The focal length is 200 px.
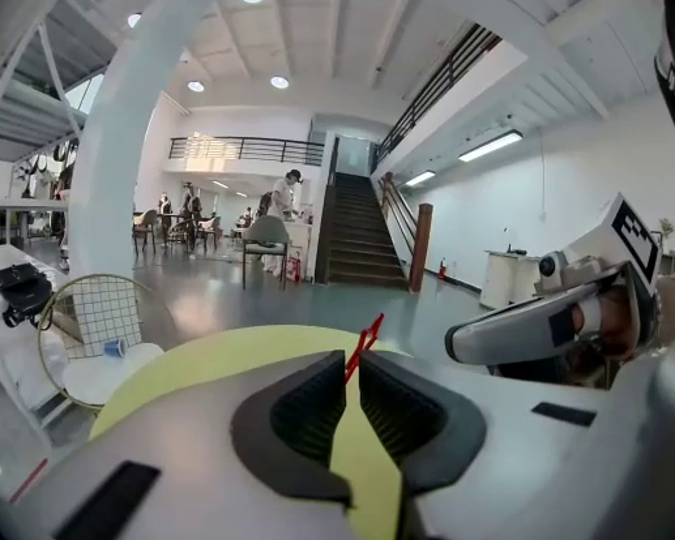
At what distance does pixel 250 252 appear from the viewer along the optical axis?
2.124m

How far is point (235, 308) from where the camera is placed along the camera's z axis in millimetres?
1669

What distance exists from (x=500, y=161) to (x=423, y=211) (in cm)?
170.4

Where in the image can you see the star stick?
(366,337)

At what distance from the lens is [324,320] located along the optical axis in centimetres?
165.1

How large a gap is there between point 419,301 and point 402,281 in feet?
1.989

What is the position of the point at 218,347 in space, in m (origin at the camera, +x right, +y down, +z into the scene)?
(-0.266, 0.175, 0.401)

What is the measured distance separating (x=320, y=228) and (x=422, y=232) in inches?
55.76

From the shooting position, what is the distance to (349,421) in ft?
0.878

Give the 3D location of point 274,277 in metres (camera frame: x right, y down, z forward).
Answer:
(-0.874, 0.105, 2.723)

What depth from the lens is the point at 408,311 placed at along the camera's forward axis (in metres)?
1.995

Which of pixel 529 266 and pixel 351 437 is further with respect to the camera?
pixel 529 266

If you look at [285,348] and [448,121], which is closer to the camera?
[285,348]

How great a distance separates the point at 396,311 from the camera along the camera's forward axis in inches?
77.34

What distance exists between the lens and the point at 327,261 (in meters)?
2.645

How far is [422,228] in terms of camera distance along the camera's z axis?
8.493 feet

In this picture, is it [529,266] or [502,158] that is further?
[502,158]

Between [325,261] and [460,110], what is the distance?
2528 mm
